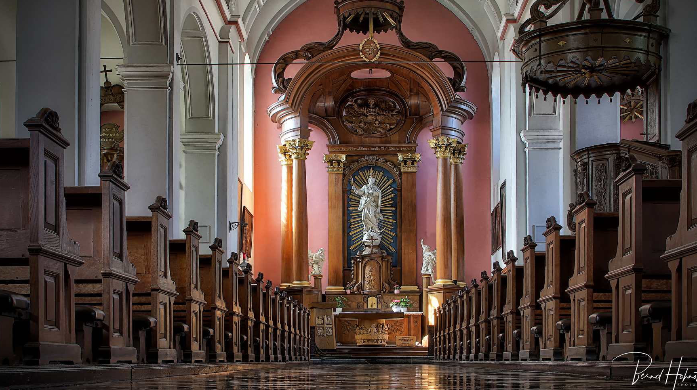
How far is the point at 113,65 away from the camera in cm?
1594

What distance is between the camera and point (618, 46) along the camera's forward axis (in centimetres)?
723

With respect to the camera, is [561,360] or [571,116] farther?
[571,116]

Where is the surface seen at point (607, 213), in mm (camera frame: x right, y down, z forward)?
(1900, 138, 5661)

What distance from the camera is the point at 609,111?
10261mm

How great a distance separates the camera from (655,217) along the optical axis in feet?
16.2

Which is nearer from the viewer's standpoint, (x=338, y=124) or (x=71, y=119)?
(x=71, y=119)

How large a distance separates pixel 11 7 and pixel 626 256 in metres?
10.9

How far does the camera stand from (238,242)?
48.8 feet

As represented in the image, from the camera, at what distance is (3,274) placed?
13.7 feet

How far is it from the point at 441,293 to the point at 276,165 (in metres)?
5.12

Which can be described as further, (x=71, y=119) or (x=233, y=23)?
(x=233, y=23)

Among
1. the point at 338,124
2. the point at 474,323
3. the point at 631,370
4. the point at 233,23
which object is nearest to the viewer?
the point at 631,370

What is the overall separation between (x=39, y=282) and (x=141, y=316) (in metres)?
1.60

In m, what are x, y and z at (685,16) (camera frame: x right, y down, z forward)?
(3.27, -1.73, 7.45)

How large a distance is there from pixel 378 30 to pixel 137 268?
9094 millimetres

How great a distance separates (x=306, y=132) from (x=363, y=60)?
1.91 meters

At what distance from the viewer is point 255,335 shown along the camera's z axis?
9181 millimetres

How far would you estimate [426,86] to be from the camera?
52.0 feet

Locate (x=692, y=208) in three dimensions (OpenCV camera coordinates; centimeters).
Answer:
(177, 7, 395)

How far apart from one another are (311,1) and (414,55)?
382 cm

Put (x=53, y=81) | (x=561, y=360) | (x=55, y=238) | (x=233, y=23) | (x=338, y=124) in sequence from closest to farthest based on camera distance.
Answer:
(x=55, y=238) < (x=561, y=360) < (x=53, y=81) < (x=233, y=23) < (x=338, y=124)

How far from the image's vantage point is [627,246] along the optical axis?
4.69 meters
